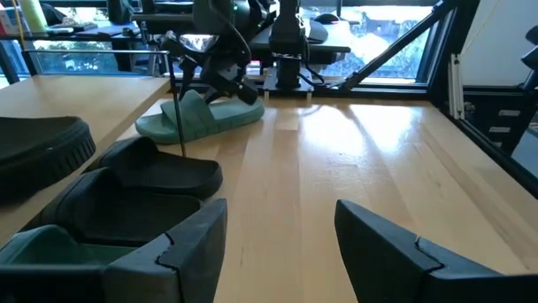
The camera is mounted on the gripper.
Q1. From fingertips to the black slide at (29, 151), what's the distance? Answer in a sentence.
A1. The black slide at (29, 151) sits 6.0in from the gripper's fingertips.

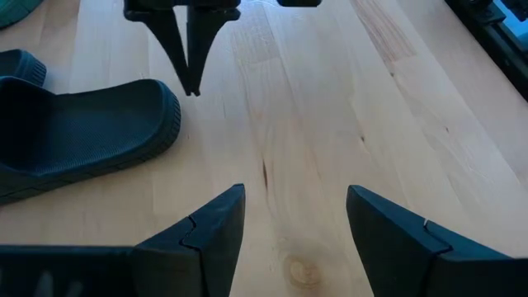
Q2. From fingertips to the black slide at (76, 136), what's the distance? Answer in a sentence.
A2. The black slide at (76, 136) sits 9.3in from the gripper's fingertips.

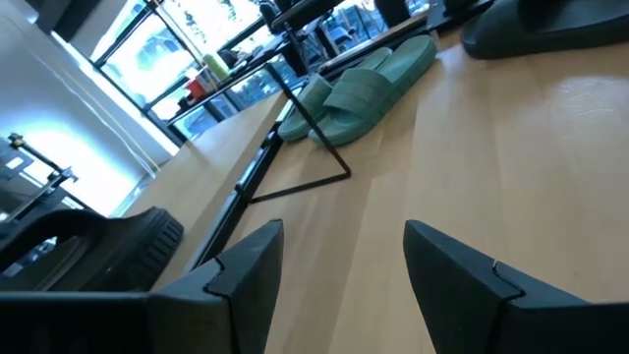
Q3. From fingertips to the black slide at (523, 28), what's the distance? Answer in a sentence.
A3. The black slide at (523, 28) sits 16.2in from the gripper's fingertips.

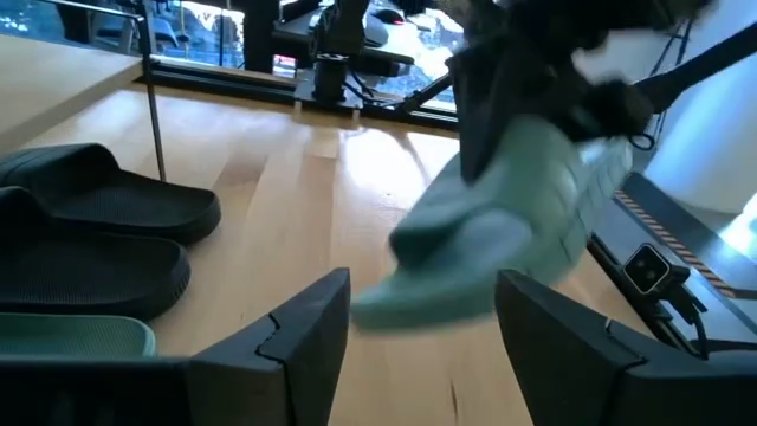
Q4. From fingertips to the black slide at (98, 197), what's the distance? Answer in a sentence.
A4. The black slide at (98, 197) sits 14.7in from the gripper's fingertips.

